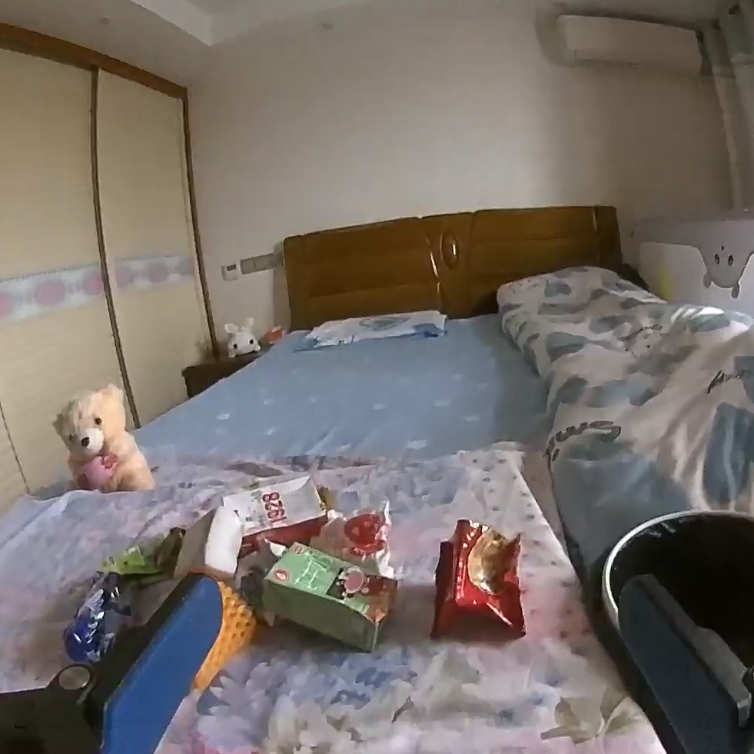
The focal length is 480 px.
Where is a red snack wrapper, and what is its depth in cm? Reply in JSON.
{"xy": [478, 562], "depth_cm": 31.2}
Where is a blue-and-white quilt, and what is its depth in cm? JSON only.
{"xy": [675, 406], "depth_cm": 55.6}
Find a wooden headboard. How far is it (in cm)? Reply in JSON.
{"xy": [448, 264], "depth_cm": 227.2}
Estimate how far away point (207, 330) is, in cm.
260.4
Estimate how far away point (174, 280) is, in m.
2.260
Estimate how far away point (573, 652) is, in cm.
26.7
